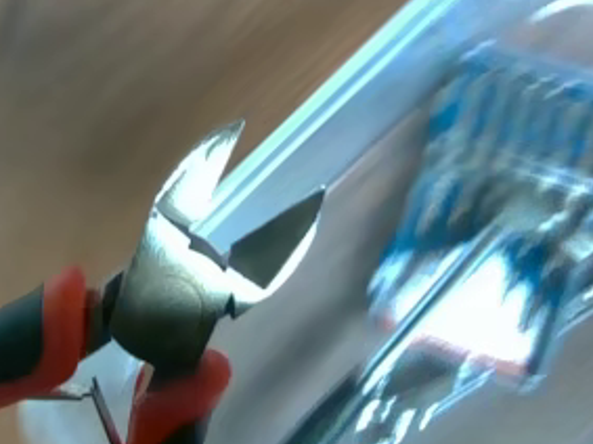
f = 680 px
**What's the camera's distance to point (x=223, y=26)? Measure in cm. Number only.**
34.5

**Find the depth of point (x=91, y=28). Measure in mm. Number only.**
350

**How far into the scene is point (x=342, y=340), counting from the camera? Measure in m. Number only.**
0.318

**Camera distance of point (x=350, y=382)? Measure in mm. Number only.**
316

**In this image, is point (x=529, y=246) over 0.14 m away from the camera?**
Yes

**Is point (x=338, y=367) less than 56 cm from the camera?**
Yes

